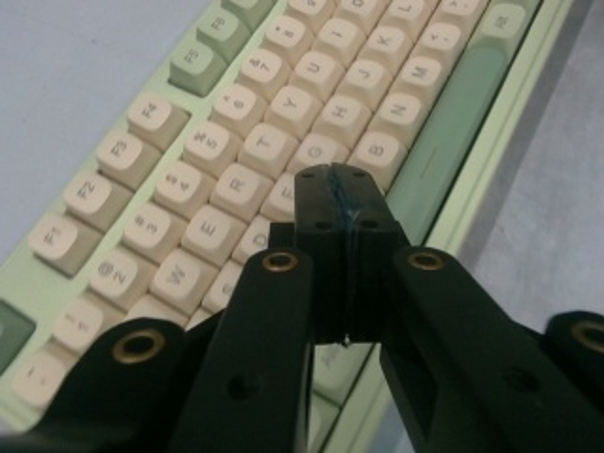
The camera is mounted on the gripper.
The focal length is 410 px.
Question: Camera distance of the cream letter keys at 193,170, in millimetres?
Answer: Estimated at 147 mm.

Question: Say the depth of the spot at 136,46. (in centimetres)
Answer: Looks like 22.8 cm.

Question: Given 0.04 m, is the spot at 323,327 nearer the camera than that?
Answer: No.

